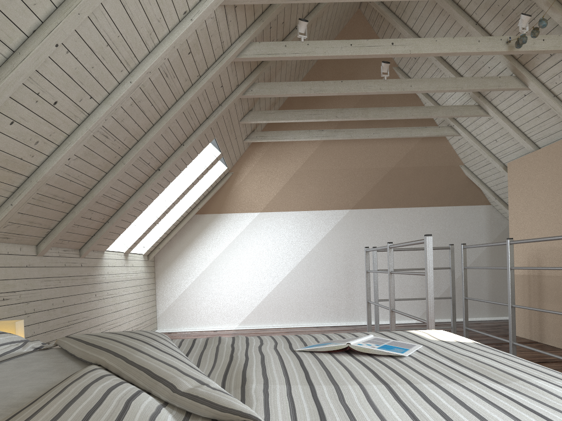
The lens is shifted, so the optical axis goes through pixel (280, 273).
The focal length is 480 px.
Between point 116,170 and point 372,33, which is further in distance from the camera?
point 372,33

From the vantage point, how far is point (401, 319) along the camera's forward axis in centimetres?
541

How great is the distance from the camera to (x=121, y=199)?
3.14m

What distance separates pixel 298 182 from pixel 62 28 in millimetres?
3793

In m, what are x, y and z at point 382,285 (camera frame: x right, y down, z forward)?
(1.14, 0.14, 5.40)

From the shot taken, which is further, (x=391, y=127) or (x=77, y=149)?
(x=391, y=127)

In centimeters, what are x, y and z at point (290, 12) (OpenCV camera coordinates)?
(6, -160, 297)

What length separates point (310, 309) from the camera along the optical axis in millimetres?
5388

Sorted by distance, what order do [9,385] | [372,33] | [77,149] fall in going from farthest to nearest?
1. [372,33]
2. [77,149]
3. [9,385]

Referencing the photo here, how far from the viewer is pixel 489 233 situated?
5.42 metres

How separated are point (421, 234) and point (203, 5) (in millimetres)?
3919

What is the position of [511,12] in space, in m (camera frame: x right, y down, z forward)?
(1.43, -1.62, 2.99)

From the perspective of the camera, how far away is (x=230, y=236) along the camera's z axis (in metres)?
5.36

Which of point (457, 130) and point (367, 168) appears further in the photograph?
point (367, 168)

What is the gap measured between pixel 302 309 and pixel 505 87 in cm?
296

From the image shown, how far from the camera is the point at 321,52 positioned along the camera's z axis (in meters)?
2.73

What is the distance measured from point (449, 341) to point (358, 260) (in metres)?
4.02

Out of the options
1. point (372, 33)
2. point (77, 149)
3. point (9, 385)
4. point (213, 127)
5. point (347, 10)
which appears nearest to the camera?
point (9, 385)

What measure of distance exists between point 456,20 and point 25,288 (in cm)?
330

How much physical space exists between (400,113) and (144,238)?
8.10 feet

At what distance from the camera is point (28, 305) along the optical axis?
2537 mm

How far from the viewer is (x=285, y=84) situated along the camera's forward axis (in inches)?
131

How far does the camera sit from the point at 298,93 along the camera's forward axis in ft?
10.9
